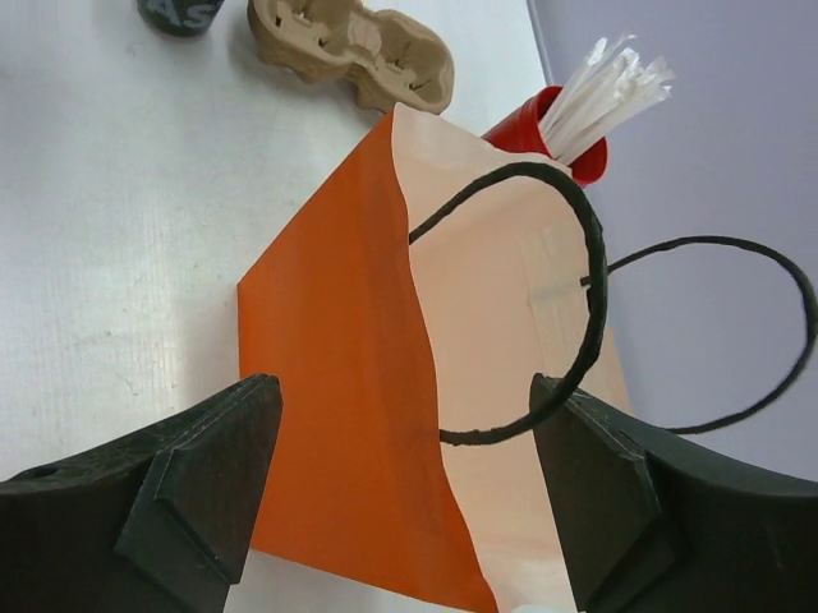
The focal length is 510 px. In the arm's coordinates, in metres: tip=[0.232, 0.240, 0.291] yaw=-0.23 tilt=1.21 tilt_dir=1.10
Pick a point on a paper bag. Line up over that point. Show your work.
Paper bag: at (393, 341)
Where the gripper would land: (190, 413)
Offset right in the image ≈ 0.031 m
Offset up in the image ≈ 0.021 m
Image right, in the arm's axes = (cos(yaw), sin(yaw)) = (cos(-0.23), sin(-0.23)) = (0.974, -0.228)
Image up, in the arm's axes = (-sin(yaw), cos(yaw)) = (0.228, 0.974)
Move = offset right × image right + offset up × image up = 0.031 × (0.974, -0.228) + 0.021 × (0.228, 0.974) = (0.035, 0.013) m
Target = tip + move = (0.232, 0.240) + (0.035, 0.013) = (0.267, 0.253) m
Length of the move = √(0.035² + 0.013²) = 0.037 m
Already lined up (within 0.02 m)? 0.037 ≥ 0.02, so no
